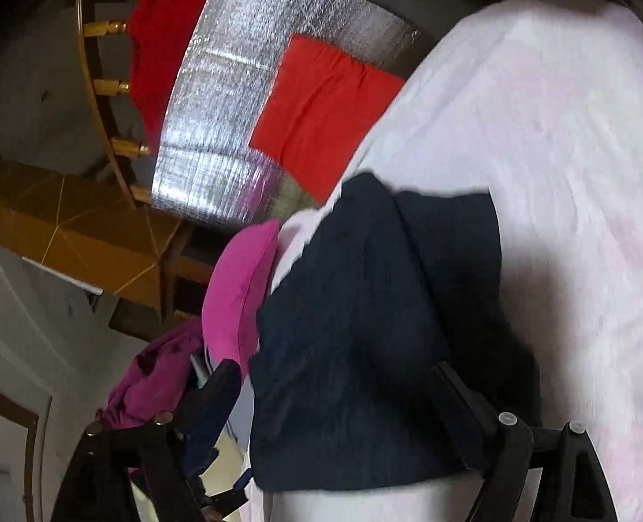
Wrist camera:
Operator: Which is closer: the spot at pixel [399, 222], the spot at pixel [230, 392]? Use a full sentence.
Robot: Of the spot at pixel [399, 222] and the spot at pixel [230, 392], the shallower in depth is the spot at pixel [230, 392].
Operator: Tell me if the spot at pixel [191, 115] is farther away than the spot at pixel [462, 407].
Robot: yes
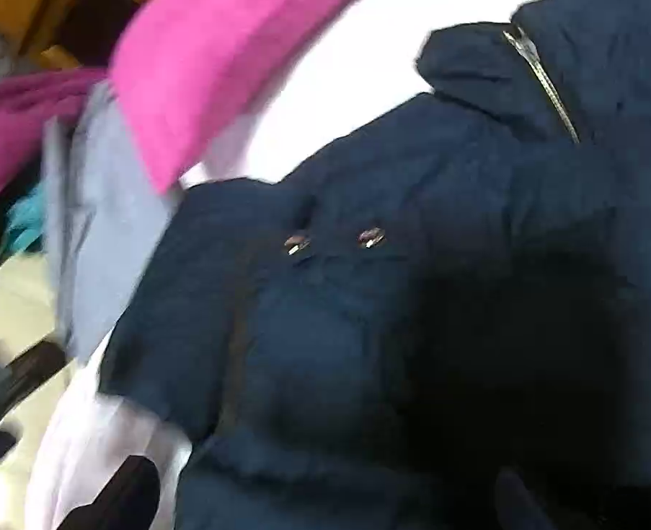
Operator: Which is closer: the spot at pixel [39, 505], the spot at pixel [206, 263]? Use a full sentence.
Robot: Of the spot at pixel [39, 505] and the spot at pixel [206, 263], the shallower in depth is the spot at pixel [206, 263].
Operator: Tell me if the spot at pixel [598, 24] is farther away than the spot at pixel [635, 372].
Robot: yes
